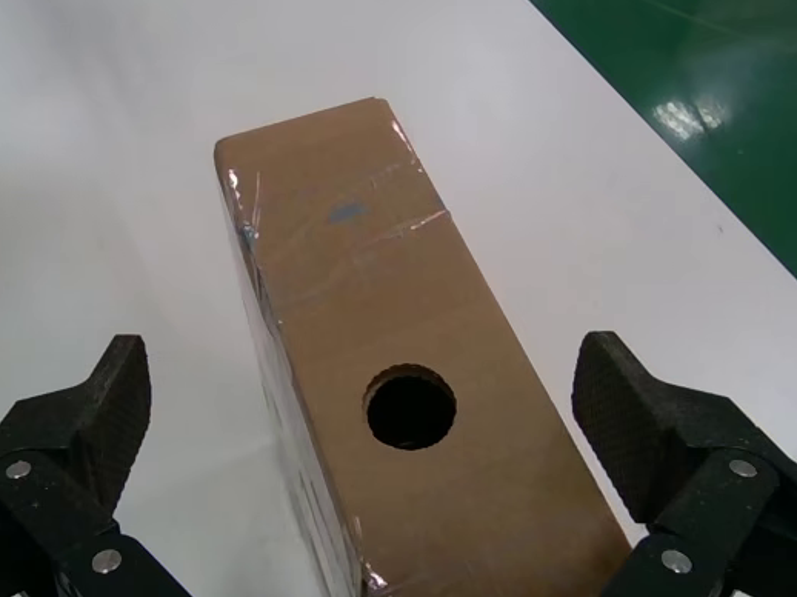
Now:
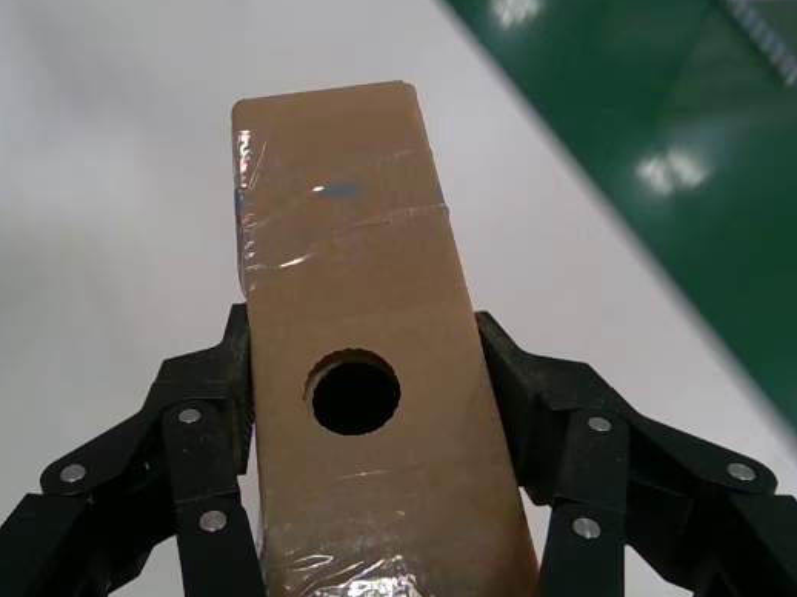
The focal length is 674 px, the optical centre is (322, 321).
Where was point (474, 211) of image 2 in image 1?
[497, 127]
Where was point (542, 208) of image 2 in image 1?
[571, 119]
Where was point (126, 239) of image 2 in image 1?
[124, 179]
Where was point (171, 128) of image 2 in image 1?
[165, 62]
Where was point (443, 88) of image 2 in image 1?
[455, 2]
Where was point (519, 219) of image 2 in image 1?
[546, 132]
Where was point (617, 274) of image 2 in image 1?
[658, 183]
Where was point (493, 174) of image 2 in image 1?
[514, 87]
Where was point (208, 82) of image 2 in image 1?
[202, 13]
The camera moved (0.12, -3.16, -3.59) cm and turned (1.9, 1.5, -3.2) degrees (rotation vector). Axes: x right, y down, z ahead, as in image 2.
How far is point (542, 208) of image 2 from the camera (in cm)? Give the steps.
Match in image 1: (571, 119)
Lens distortion: small
Corrected for the turn = (571, 119) rotated by (-1.9, -1.5, 3.2) degrees = (559, 158)
Parallax in y = 158 - 208 = -50 px
Pixels from centre = 158 - 321 = -163 px
Depth = (focal length * move down - pixels from centre * move ahead) / parallax = (674 * (-3.16) - (-163) * (-3.59)) / (-50) = (-2129.84 - 585.17) / (-50) = -2715.01 / (-50) = 54.3 cm
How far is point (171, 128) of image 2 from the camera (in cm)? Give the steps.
Match in image 1: (165, 62)
Lens distortion: small
Corrected for the turn = (165, 62) rotated by (-1.9, -1.5, 3.2) degrees = (162, 77)
Parallax in y = 77 - 128 = -51 px
Pixels from centre = 77 - 321 = -244 px
Depth = (focal length * move down - pixels from centre * move ahead) / parallax = (674 * (-3.16) - (-244) * (-3.59)) / (-51) = (-2129.84 - 875.96) / (-51) = -3005.8 / (-51) = 58.9 cm
